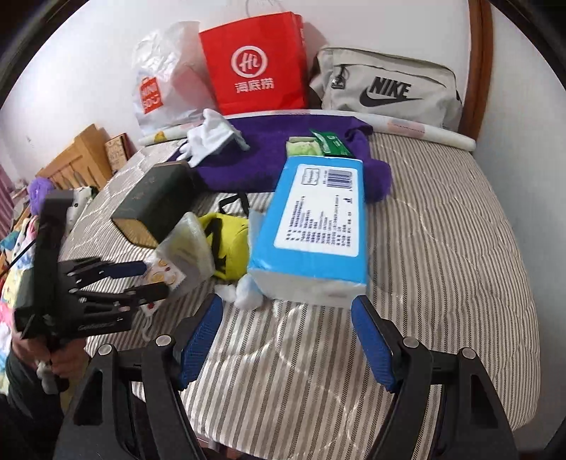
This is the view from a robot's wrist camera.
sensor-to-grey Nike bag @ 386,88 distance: 0.339 m.
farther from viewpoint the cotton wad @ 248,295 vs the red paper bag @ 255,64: The red paper bag.
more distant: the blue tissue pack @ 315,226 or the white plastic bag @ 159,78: The white plastic bag.
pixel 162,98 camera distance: 0.398 m.
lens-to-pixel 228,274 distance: 0.206 m.
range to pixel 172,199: 0.258 m.
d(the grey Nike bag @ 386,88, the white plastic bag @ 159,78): 0.533 m.
